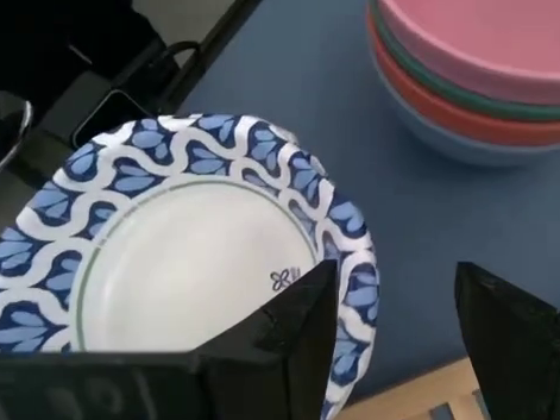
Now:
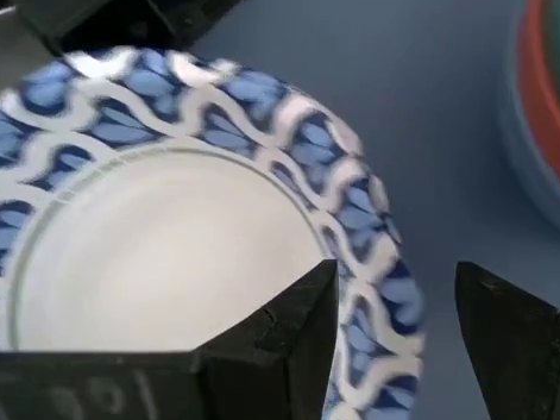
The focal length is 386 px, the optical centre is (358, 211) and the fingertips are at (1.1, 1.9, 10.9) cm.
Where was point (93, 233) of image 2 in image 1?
[127, 264]
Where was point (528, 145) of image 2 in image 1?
[418, 119]
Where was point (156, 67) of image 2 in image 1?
[148, 126]
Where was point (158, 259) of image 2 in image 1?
[180, 272]
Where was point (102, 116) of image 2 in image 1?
[120, 172]
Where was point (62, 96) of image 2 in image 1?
[93, 164]
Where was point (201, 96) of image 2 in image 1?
[183, 137]
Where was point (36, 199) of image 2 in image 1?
[83, 247]
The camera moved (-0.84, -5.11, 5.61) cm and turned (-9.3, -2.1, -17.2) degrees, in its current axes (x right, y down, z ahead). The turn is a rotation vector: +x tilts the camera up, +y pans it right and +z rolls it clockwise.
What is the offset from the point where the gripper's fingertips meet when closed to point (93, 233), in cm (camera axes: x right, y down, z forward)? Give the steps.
In image 1: (127, 264)
Lens distortion: small
Corrected for the turn = (127, 264) rotated by (9.3, 2.1, 17.2) degrees = (149, 134)
Shift in y = 134 - 233 = -99 px
Pixels from centre = 134 - 211 = -77 px
Depth = (focal length × move down - pixels from centre × move ahead) / shift = (386 × (-5.11) - (-77) × 5.61) / (-99) = (-1972.46 - (-431.97)) / (-99) = -1540.49 / (-99) = 15.6 cm
Right of the camera = (x - centre x) × depth / focal length = (93 - 358) × 15.6 / 386 = -10.7 cm
Down from the camera = (y - centre y) × depth / focal length = (233 - 211) × 15.6 / 386 = 0.9 cm
Offset = (right, down, depth) - fingertips = (-10.7, 0.9, 15.6) - (1.1, 1.9, 10.9) = (-11.8, -1.0, 4.7) cm
Would closing now pinch that exact spot? no
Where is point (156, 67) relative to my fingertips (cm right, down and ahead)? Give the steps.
In image 1: (148, 126)
Lens distortion: small
Corrected for the turn = (148, 126) rotated by (9.3, 2.1, 17.2) degrees = (199, 0)
Shift in y = 0 - 67 = -67 px
Pixels from centre = 0 - 211 = -211 px
Depth = (focal length × move down - pixels from centre × move ahead) / shift = (386 × (-5.11) - (-211) × 5.61) / (-67) = (-1972.46 - (-1183.71)) / (-67) = -788.75 / (-67) = 11.8 cm
Right of the camera = (x - centre x) × depth / focal length = (156 - 358) × 11.8 / 386 = -6.2 cm
Down from the camera = (y - centre y) × depth / focal length = (67 - 211) × 11.8 / 386 = -4.4 cm
Offset = (right, down, depth) - fingertips = (-6.2, -4.4, 11.8) - (1.1, 1.9, 10.9) = (-7.3, -6.3, 0.9) cm
Would closing now pinch that exact spot? no
